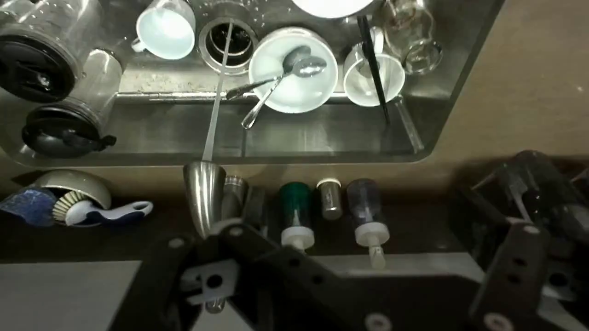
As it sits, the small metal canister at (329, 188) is 65mm tall.
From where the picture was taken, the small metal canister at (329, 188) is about 638mm away.
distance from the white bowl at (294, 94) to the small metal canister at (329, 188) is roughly 195mm
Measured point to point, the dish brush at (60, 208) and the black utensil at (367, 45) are 585mm apart.
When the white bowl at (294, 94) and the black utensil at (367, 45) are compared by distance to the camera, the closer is the black utensil.
